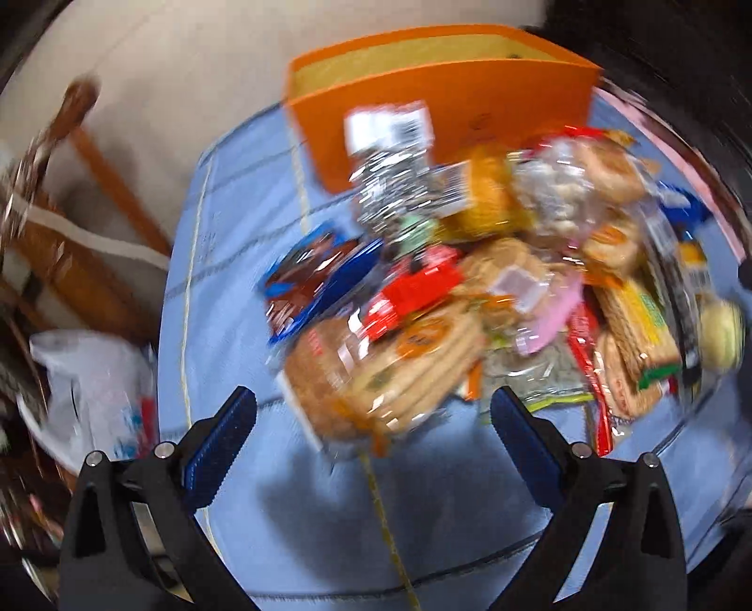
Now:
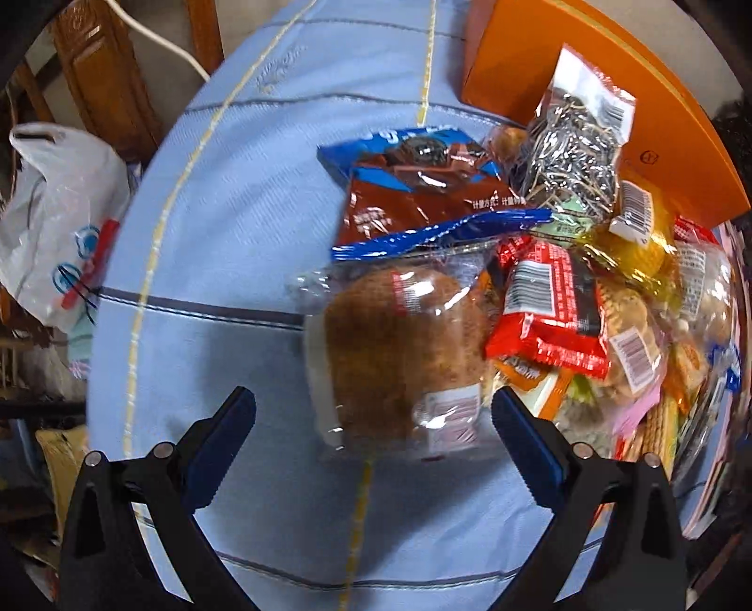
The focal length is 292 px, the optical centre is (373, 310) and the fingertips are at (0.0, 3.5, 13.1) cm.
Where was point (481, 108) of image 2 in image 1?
[342, 191]
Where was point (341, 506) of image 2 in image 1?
[364, 512]
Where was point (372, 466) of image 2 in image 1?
[370, 469]
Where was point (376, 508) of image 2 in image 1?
[392, 504]
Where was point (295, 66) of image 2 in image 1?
[220, 231]
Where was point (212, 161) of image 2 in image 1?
[197, 327]
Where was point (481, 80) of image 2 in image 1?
[330, 168]
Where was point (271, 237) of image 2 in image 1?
[252, 358]
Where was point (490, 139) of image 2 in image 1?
[353, 212]
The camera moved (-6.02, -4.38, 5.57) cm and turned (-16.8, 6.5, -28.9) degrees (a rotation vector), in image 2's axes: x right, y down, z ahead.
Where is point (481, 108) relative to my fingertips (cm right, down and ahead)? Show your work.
Same point in image 1: (342, 191)
Lens distortion: too large to triangulate
Estimated depth ≈ 17.8 cm
Right of the camera ≈ 8.5 cm
Down from the camera ≈ -16.0 cm
From the fingertips = (right, down, depth) − fingertips = (8.5, -16.0, 17.8) − (0.0, 3.5, 13.1) = (8.5, -19.5, 4.7) cm
Is that point where the fingertips would close? no
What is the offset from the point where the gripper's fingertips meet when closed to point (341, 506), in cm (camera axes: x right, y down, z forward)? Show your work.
Same point in image 1: (364, 512)
Lens distortion: large, but it mostly cancels out here
Corrected for the turn = (364, 512) rotated by (16.8, -6.5, 28.9) degrees = (268, 378)
Shift in y = 378 − 506 = -128 px
Pixels from centre = 378 − 310 = 68 px
Depth = (focal length × move down − pixels from centre × move ahead) ÷ shift = (292 × (-4.38) − 68 × 5.57) ÷ (-128) = (-1278.96 − 378.76) ÷ (-128) = -1657.72 ÷ (-128) = 13.0 cm
Right of the camera ≈ -1.7 cm
Down from the camera ≈ 10.5 cm
From the fingertips = (right, down, depth) − fingertips = (-1.7, 10.5, 13.0) − (0.0, 3.5, 13.1) = (-1.7, 7.0, -0.1) cm
Is that point where the fingertips would close? no
